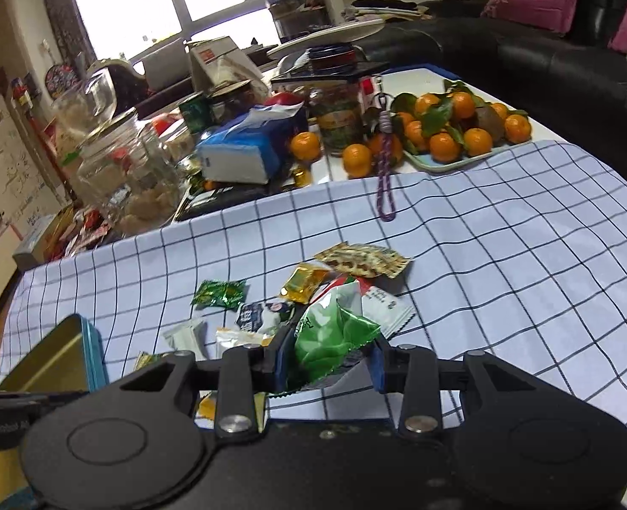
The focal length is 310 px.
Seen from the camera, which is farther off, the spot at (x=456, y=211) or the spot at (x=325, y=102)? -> spot at (x=325, y=102)
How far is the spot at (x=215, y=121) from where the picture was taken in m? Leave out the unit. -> 0.506
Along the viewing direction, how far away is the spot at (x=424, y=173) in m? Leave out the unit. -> 0.343
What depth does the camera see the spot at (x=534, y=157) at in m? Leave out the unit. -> 0.308
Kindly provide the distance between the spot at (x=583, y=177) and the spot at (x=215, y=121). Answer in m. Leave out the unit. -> 0.566
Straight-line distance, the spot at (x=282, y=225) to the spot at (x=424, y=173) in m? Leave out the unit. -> 0.173
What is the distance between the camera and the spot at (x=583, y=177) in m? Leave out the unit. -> 0.266
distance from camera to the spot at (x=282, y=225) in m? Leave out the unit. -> 0.335
